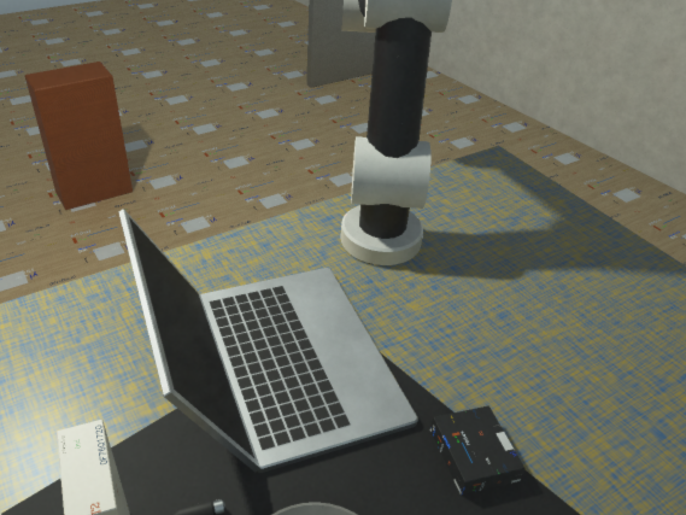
Depth comparison of the laptop at (267, 361) and the box at (98, 513): the farther is the laptop.
Of the surface at (253, 278) and the surface at (269, 378), the lower depth value goes to the surface at (269, 378).
The scene depth at the surface at (486, 386) is 86.0 cm.
Looking through the camera, the surface at (388, 232) is about 102.8 cm away.
The surface at (270, 448) appears at a camera distance of 75.0 cm.
The surface at (396, 171) lies at roughly 95.4 cm from the camera.
Along the camera's viewing axis, the surface at (386, 151) is 95.3 cm out.
